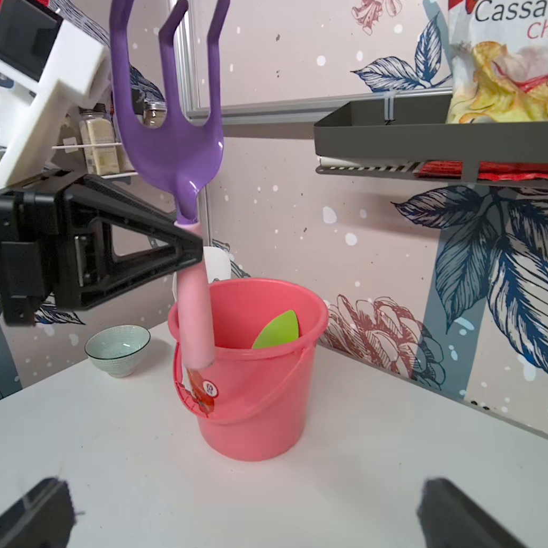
Query: What's the spacing between the jaw tips and the round pink plastic bucket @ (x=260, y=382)? Roughly is fine. Don't use digits.
Result: Thirty-two centimetres.
Query: What depth does the camera see the pink handle @ (x=193, y=280) at? Roughly is fine. Don't use digits.
Result: Twenty-four centimetres.
Query: The pink handle @ (x=193, y=280) right of the gripper? Return a boolean.
Result: False
Query: lateral offset of the purple-pink fork @ (x=175, y=153) from the end effector's fingertips. Roughly is fine. Don't use digits.
Result: Left by five centimetres.
